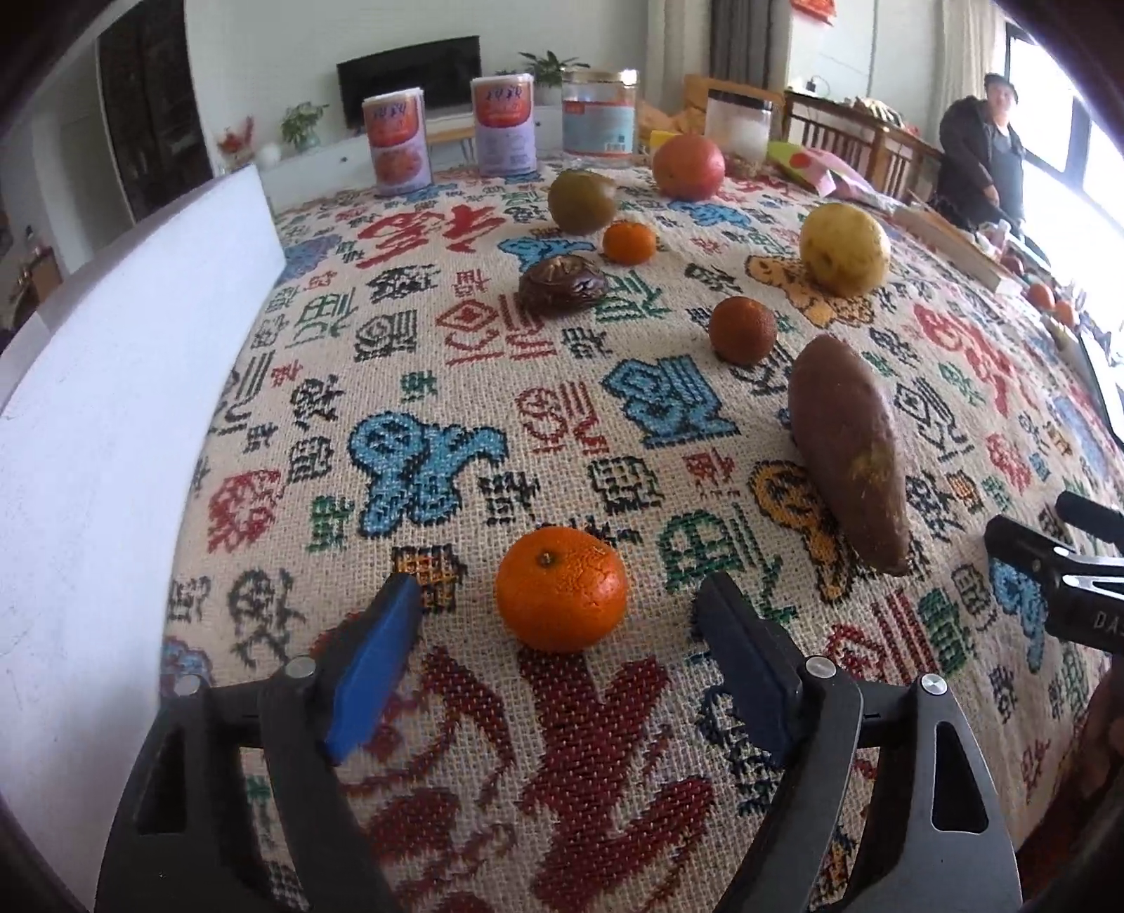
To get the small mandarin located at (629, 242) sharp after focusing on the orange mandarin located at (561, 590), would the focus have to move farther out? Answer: yes
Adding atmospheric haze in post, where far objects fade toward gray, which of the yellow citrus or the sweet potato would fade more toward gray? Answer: the yellow citrus
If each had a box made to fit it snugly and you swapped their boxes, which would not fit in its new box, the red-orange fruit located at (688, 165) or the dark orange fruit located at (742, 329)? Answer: the red-orange fruit
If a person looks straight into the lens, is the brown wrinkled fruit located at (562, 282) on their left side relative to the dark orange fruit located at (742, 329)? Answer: no
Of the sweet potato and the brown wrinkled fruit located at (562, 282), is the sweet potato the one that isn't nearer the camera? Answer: no
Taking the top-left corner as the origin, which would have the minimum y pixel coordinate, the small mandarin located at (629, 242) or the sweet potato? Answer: the small mandarin
